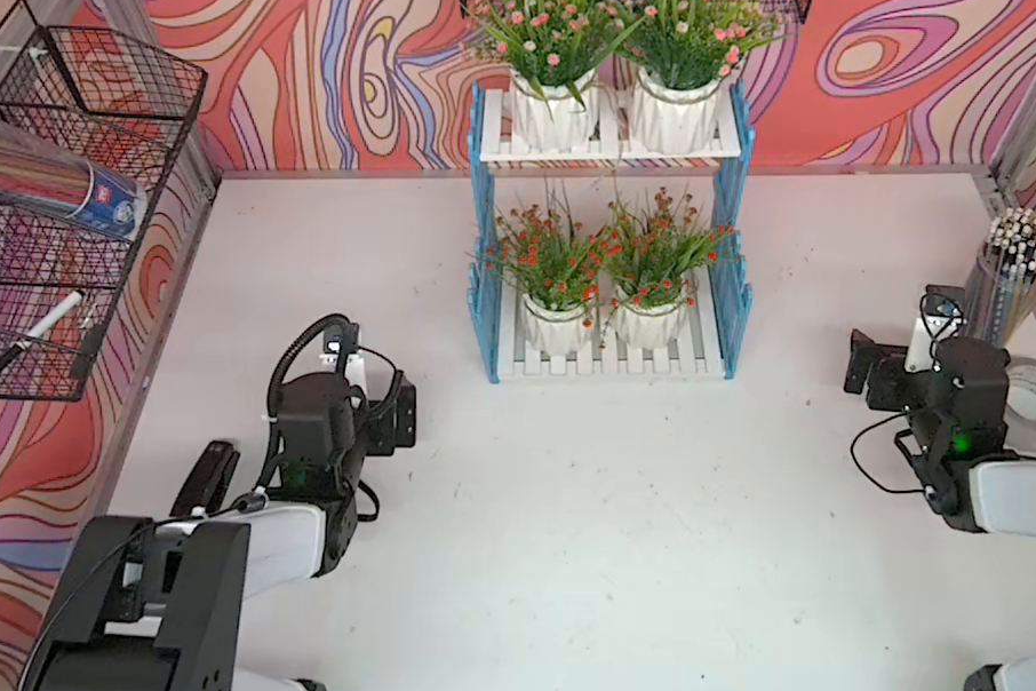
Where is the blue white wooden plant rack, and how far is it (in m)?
(619, 256), 0.928 m
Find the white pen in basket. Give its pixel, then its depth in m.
(71, 303), 0.762 m
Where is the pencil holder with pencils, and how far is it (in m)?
(1023, 247), 0.900 m
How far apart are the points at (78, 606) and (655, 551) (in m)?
0.571
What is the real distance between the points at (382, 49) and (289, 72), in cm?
13.4
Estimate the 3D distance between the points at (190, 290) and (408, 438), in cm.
41.9
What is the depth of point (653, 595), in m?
0.855
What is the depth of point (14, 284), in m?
0.771
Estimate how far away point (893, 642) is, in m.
0.823
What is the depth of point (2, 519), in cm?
81.9
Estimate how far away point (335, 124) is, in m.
1.202
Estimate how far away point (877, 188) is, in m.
1.245
